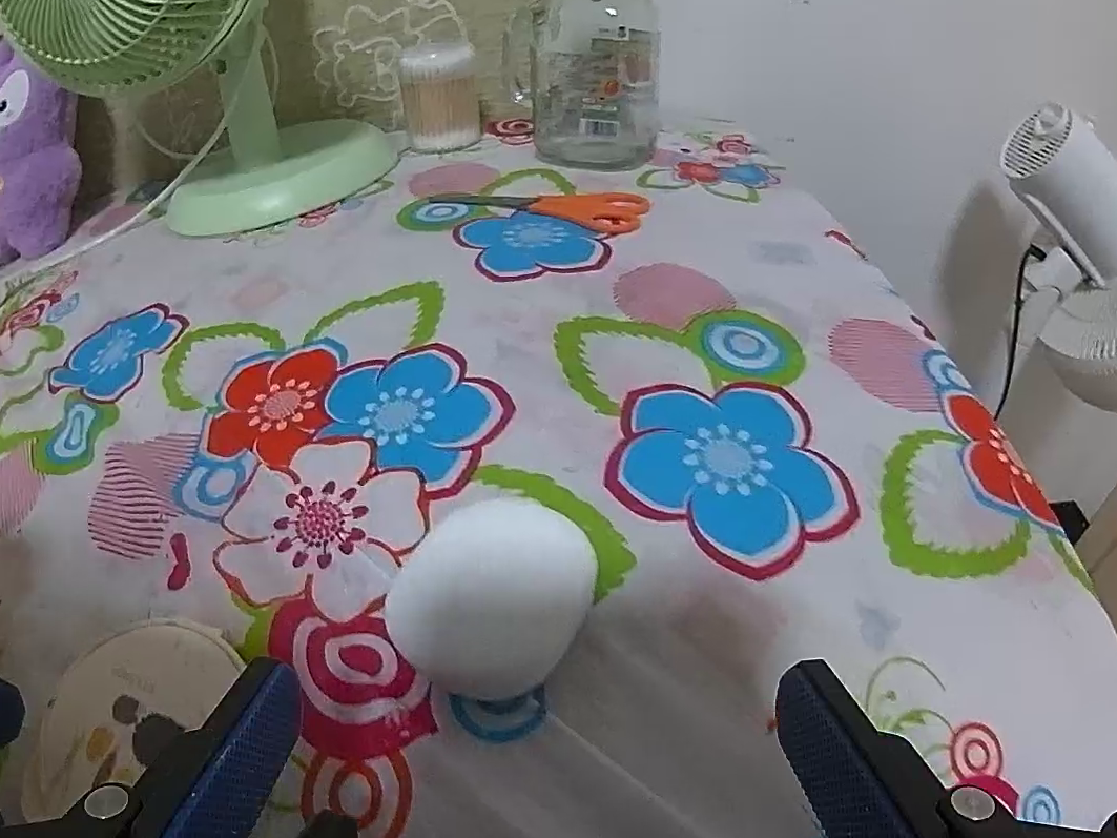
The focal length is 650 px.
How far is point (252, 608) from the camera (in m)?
0.171
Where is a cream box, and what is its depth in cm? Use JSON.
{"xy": [123, 707], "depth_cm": 14.1}
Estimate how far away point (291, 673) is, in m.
0.111
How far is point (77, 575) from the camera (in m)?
0.180
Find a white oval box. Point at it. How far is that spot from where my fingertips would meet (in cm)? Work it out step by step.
Where the fingertips would meet: pixel (541, 668), depth ~ 12.9 cm
White oval box: pixel (491, 591), depth ~ 15.3 cm
Ahead = object depth - fingertip depth = 15.3 - 12.9 = 2.4 cm
Right of the fingertips ~ -1.2 cm
Down from the fingertips ~ -1.2 cm
Straight-line distance = sqrt(ahead**2 + right**2 + down**2) = sqrt(2.4**2 + (-1.2)**2 + (-1.2)**2) = 2.9 cm
